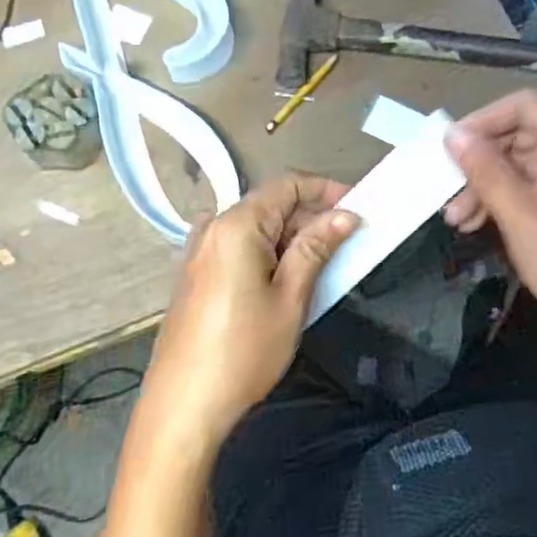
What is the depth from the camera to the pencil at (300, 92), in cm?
61.5
